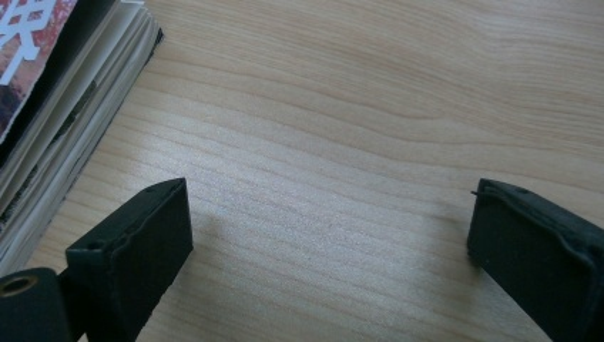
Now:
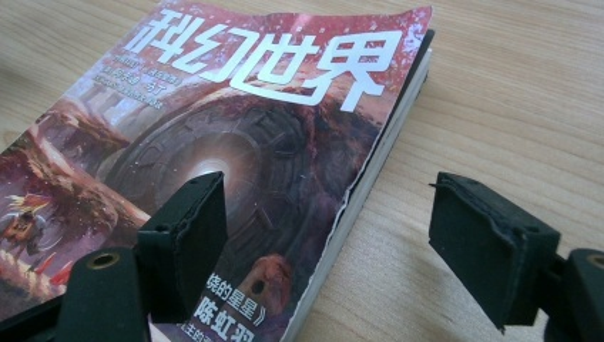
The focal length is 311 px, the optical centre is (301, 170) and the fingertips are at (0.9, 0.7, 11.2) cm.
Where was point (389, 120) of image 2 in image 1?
[40, 90]
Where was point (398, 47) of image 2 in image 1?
out of view
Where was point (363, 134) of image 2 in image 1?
[8, 112]
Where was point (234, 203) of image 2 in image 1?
out of view
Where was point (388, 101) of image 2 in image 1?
[37, 67]
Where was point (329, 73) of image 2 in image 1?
[3, 38]
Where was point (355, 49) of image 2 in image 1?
[28, 4]
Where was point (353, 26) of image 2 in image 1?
out of view
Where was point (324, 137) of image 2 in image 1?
out of view
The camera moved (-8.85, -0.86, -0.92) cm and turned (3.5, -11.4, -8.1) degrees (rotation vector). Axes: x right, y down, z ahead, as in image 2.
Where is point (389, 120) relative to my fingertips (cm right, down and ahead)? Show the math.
Same point in image 1: (40, 90)
Lens distortion: small
With the camera's turn undone = (40, 90) rotated by (-3.5, 11.4, 8.1) degrees = (144, 92)
Parallax in x = 144 - 389 = -245 px
Pixels from centre = 144 - 301 = -157 px
Depth = (focal length * move right - pixels from centre * move ahead) / parallax = (311 * (-8.85) - (-157) * (-0.92)) / (-245) = (-2752.35 - 144.44) / (-245) = -2896.79 / (-245) = 11.8 cm
Right of the camera = (x - centre x) * depth / focal length = (389 - 301) * 11.8 / 311 = 3.3 cm
Down from the camera = (y - centre y) * depth / focal length = (120 - 170) * 11.8 / 311 = -1.9 cm
From the fingertips = (right, down, depth) - fingertips = (3.3, -1.9, 11.8) - (0.9, 0.7, 11.2) = (2.4, -2.6, 0.6) cm
Is that point where the fingertips would close? no
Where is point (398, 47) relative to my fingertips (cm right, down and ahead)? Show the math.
Same point in image 1: out of view, so can't triangulate
Depth: about 12.8 cm
Right of the camera = (x - centre x) * depth / focal length = (398 - 301) * 12.8 / 311 = 4.0 cm
Down from the camera = (y - centre y) * depth / focal length = (47 - 170) * 12.8 / 311 = -5.1 cm
From the fingertips = (right, down, depth) - fingertips = (4.0, -5.1, 12.8) - (0.9, 0.7, 11.2) = (3.1, -5.8, 1.6) cm
Is that point where the fingertips would close? no
